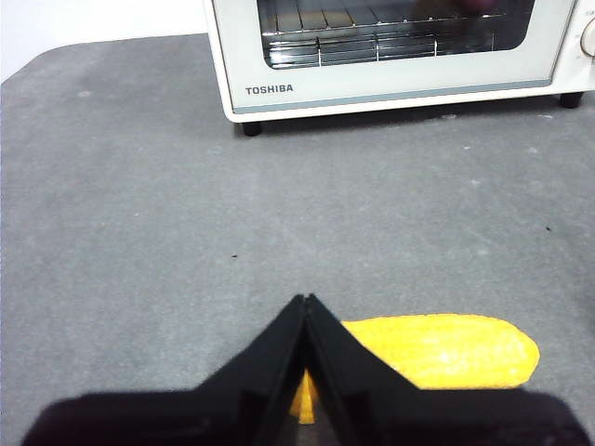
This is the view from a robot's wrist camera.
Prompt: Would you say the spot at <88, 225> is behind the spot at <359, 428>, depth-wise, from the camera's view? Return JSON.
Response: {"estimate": true}

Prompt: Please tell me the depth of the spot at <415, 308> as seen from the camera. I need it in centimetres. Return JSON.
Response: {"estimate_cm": 25.5}

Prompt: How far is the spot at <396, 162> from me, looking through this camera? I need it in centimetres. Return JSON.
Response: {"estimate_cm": 37.5}

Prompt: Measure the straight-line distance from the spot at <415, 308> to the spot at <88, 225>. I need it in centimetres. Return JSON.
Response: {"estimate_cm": 25.6}

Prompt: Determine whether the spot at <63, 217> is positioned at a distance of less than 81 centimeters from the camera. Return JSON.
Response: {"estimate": true}

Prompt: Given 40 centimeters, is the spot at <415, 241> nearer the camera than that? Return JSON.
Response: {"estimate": true}

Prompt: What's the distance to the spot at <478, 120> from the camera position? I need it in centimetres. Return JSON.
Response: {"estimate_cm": 41.9}

